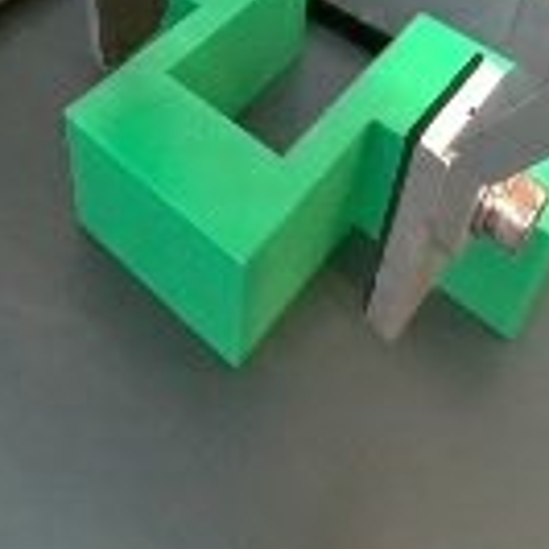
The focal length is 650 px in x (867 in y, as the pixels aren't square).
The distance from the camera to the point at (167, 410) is 15.7 cm.
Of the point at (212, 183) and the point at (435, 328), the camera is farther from the point at (435, 328).
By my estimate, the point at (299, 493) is 15.0 cm from the camera.
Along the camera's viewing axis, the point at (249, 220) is 15.1 cm out.
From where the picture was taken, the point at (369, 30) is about 24.1 cm away.
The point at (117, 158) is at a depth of 15.9 cm.
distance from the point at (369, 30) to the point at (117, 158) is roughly 12.0 cm
